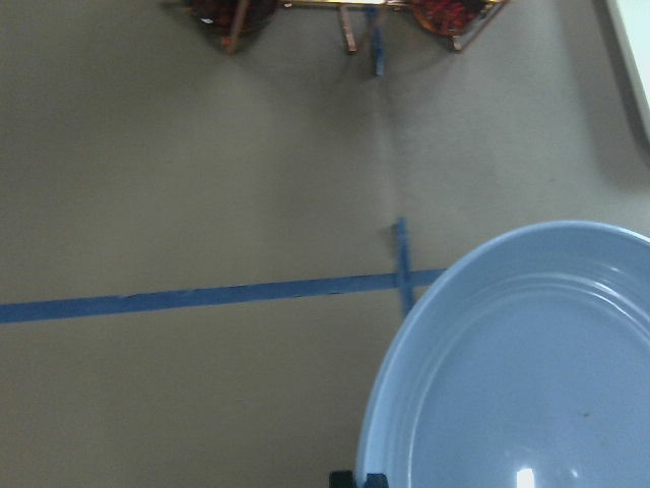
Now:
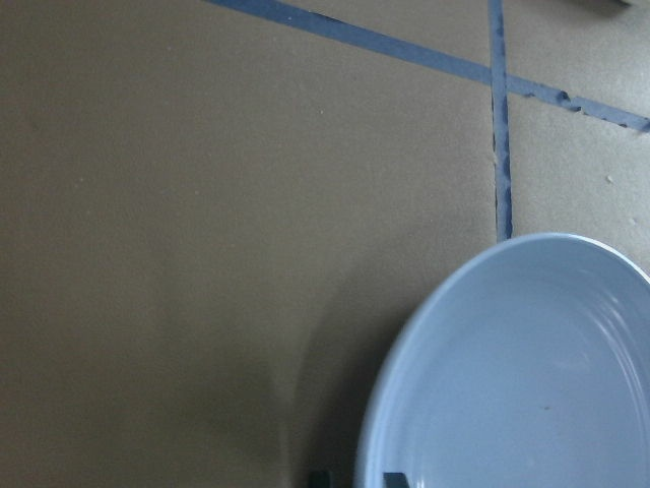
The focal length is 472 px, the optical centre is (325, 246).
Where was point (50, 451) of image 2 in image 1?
out of view
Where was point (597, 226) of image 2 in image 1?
out of view
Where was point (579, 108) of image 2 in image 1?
out of view
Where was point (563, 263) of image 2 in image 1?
out of view
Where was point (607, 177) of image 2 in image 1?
out of view
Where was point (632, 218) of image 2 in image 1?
out of view
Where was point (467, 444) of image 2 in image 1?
out of view
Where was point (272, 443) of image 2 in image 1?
out of view
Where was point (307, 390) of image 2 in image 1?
out of view
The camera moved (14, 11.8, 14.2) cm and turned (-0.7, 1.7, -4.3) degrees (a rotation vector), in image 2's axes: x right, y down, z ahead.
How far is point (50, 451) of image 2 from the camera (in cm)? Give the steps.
Match in image 1: out of view, so can't triangulate
Estimated depth ≈ 14.4 cm
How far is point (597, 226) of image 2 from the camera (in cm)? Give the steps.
Match in image 1: out of view, so can't triangulate
Estimated depth ≈ 25.8 cm
